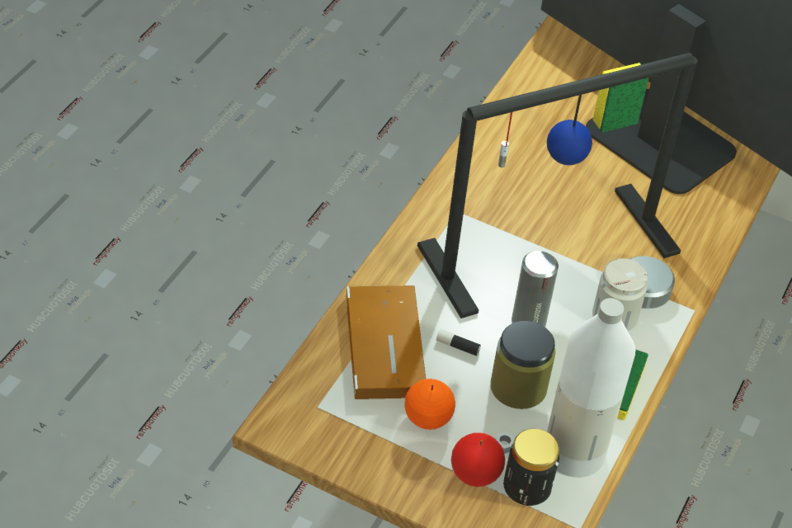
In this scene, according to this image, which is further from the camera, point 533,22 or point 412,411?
point 533,22

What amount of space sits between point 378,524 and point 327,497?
4.72 inches

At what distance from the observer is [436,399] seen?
214.8 centimetres

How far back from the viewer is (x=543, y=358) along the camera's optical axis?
215.2 centimetres

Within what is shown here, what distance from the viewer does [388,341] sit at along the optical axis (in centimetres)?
226.2

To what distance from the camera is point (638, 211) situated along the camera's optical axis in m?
2.500

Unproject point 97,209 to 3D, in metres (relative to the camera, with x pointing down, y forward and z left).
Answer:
(-0.129, 3.651, 0.703)

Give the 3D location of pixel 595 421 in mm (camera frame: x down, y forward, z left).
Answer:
(209, 2057, -265)

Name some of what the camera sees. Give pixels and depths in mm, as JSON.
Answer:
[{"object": "monitor", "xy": [722, 84], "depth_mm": 2459}, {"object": "bottle", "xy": [591, 390], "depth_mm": 2011}]

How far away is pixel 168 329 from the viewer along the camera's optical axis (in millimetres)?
3418

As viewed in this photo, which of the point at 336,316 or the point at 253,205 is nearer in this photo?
the point at 336,316

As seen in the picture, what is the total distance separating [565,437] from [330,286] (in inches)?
58.94

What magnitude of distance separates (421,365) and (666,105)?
0.648 meters

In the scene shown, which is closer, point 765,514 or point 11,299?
point 765,514

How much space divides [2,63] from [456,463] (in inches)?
90.88

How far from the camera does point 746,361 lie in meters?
3.469

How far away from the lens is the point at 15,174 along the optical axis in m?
3.710

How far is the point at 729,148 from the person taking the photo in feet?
8.608
